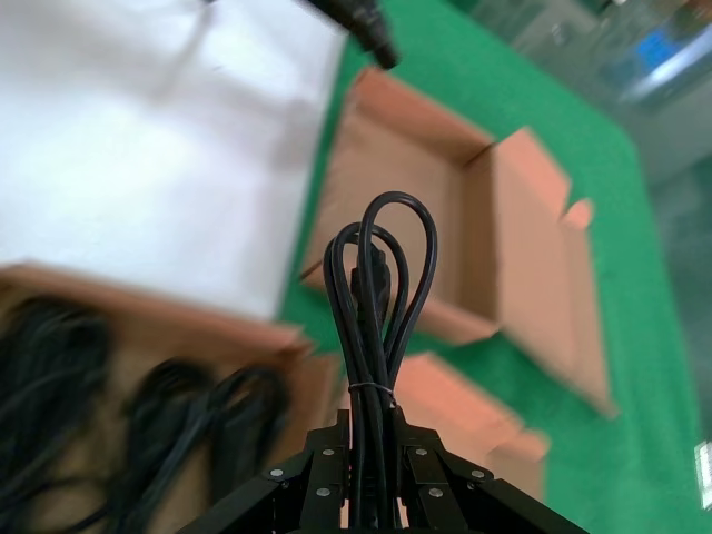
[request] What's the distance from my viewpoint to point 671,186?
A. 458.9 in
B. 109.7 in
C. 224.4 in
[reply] B
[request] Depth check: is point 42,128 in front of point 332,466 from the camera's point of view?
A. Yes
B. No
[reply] B
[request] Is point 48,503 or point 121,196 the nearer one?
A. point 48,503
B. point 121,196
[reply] A
